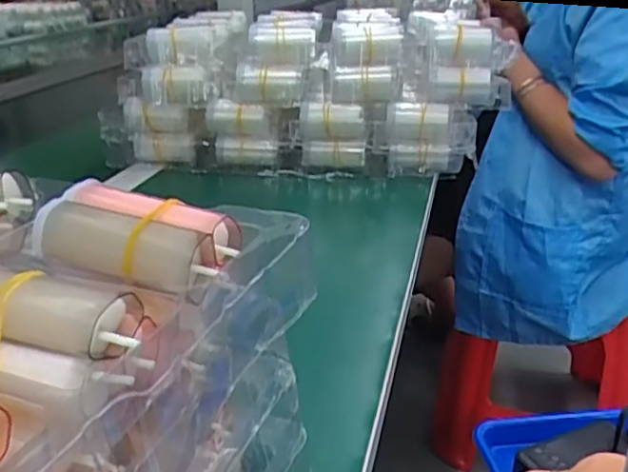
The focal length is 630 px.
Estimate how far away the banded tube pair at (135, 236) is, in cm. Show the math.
Edge pixels: (40, 209), (227, 263)
Real size ~ 6.6 cm
Size in pixels = sqrt((227 - 40)**2 + (263 - 209)**2) = 195 px
Distance = focal length * real size / size in pixels = 630 * 6.6 / 195 = 21.3 cm
